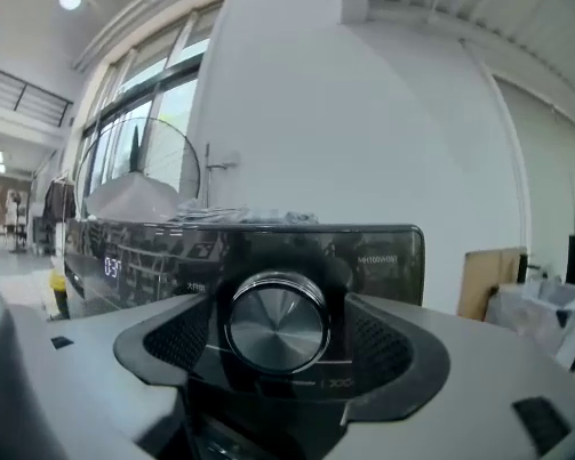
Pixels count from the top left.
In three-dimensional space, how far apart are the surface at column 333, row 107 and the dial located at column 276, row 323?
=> 1047 millimeters.
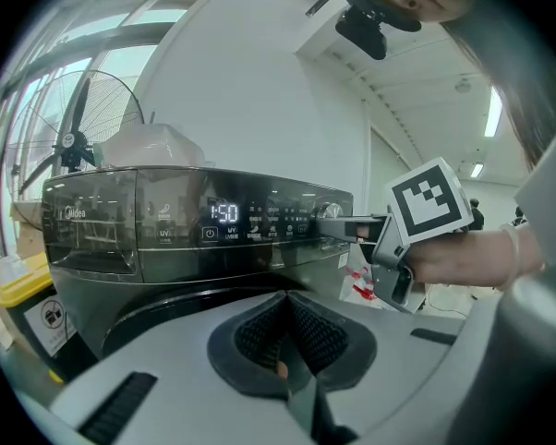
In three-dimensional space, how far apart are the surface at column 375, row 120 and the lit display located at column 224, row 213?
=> 2732 millimeters.
